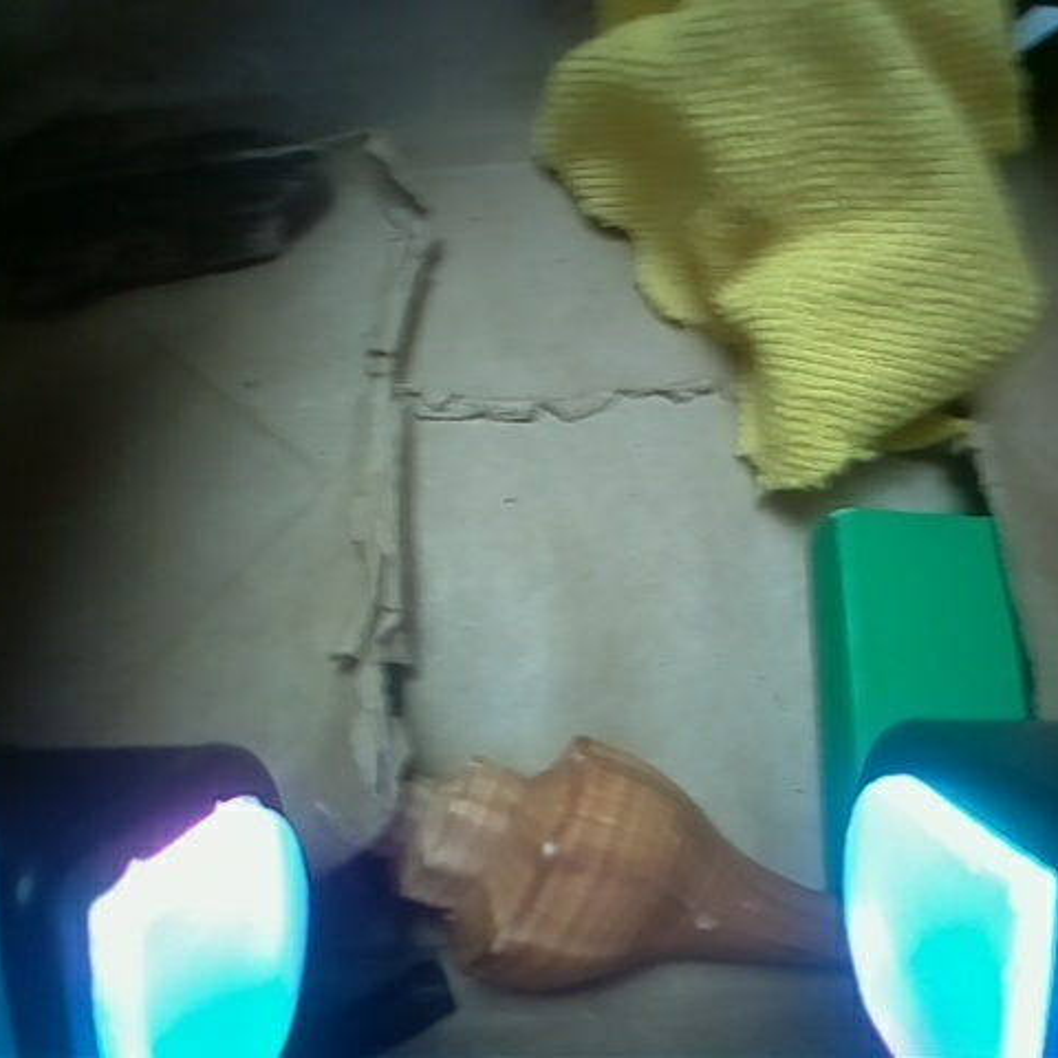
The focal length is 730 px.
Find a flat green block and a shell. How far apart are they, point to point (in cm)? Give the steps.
Flat green block: pixel (920, 629), depth ≈ 11.4 cm
Shell: pixel (591, 869), depth ≈ 9.0 cm
Difference in the image plane ≈ 6.1 cm
Depth difference = 11.4 - 9.0 = 2.4 cm
Straight-line distance = √(difference in the image plane² + depth difference²) = √(6.1² + 2.4²) = 6.6 cm
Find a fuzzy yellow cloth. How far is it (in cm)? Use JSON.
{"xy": [814, 219], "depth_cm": 12.1}
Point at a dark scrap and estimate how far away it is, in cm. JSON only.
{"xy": [109, 210], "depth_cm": 13.8}
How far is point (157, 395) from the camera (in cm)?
14.1
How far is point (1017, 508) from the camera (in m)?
0.124
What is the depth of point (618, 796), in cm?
9.5
